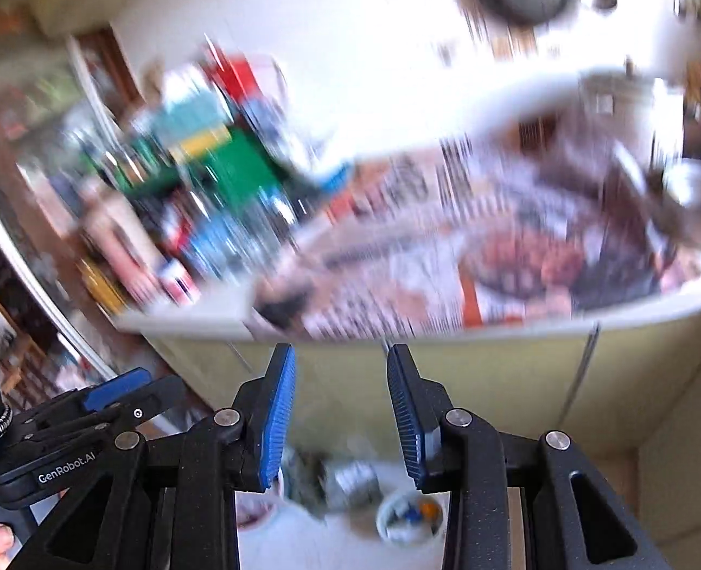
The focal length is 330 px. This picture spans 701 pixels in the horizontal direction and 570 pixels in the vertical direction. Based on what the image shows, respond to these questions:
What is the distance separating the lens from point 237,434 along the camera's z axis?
0.237 ft

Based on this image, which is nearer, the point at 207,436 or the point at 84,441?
the point at 207,436

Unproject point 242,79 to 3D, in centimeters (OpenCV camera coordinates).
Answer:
(-27.8, -53.4, 71.4)

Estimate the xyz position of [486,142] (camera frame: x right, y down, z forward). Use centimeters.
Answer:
(35.3, -36.1, 74.7)

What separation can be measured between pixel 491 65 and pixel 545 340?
633 mm

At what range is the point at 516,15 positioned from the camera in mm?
477

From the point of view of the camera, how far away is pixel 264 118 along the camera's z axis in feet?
2.187

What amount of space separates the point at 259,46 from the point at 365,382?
86.5cm

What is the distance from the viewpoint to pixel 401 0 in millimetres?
556

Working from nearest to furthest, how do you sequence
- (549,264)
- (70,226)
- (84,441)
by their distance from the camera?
(84,441) < (549,264) < (70,226)

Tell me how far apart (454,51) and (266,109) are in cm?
47.2

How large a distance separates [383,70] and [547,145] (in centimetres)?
44.1

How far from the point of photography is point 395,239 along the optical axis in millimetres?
579

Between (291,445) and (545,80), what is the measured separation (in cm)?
136.6

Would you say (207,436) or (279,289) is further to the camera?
(279,289)

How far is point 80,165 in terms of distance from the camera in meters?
0.715

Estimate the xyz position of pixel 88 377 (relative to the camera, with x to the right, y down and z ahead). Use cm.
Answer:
(-77.2, 28.5, 73.4)

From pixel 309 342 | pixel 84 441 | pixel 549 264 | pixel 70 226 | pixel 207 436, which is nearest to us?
pixel 207 436

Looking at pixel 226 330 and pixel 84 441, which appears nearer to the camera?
pixel 84 441

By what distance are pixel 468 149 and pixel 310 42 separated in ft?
1.617

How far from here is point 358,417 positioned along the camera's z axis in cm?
74.7

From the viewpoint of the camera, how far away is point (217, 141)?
709 millimetres

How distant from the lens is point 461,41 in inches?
23.46
